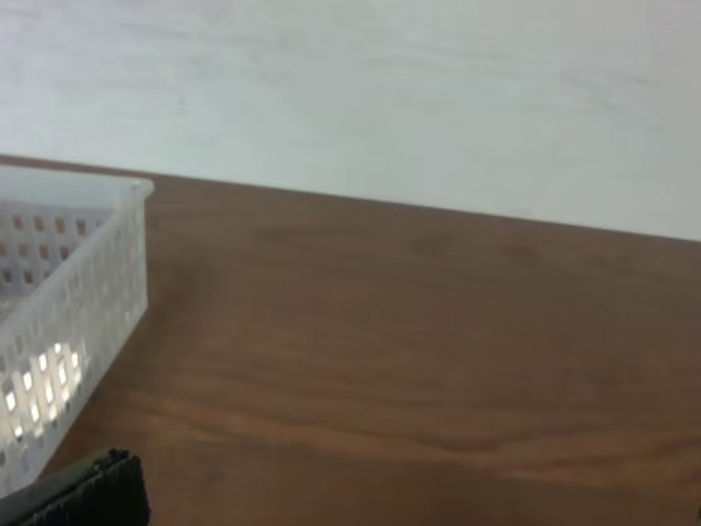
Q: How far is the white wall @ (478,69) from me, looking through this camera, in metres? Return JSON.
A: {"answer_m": 0.544}
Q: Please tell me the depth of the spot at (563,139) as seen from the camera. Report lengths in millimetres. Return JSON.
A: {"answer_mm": 561}
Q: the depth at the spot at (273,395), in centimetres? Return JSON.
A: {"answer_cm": 36.4}
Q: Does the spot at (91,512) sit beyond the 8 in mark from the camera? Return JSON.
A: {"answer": false}
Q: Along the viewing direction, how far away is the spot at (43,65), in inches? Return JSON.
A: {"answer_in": 23.8}
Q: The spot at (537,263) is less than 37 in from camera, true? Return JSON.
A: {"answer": true}
